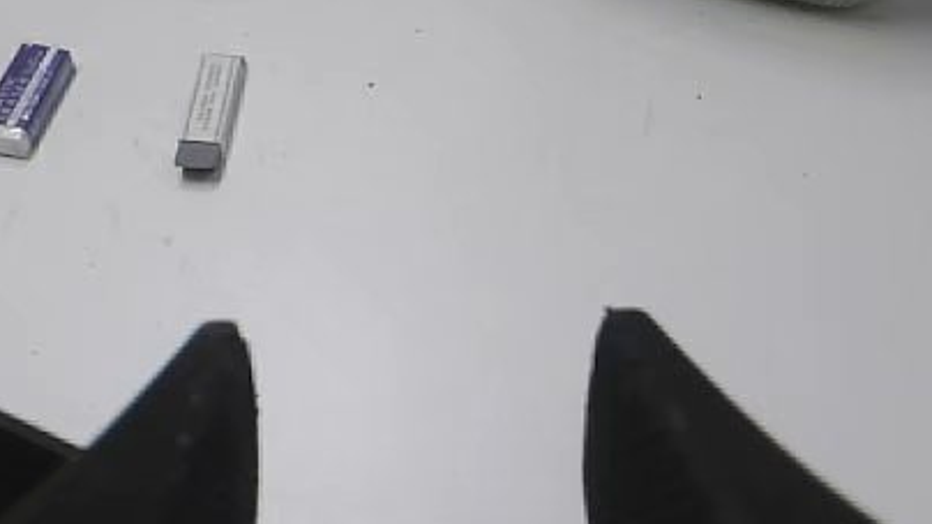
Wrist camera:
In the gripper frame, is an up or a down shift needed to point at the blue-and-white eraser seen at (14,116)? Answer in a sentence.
In the tool frame, pointing straight at the blue-and-white eraser seen at (14,116) requires the gripper to move down.
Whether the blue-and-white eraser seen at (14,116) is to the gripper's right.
No.
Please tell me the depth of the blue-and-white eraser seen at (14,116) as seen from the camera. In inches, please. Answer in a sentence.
From where the picture was taken, the blue-and-white eraser seen at (14,116) is about 16 inches away.
